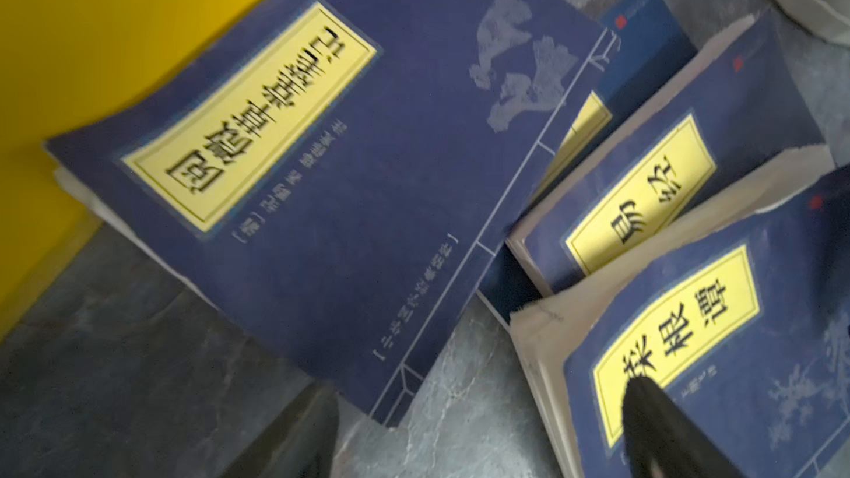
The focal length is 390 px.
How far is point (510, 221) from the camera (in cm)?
15.9
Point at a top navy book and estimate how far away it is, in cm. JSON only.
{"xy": [324, 174], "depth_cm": 14.8}
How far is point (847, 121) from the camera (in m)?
0.26
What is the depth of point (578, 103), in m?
0.18
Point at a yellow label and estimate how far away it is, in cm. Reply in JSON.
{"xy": [204, 162], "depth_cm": 13.6}
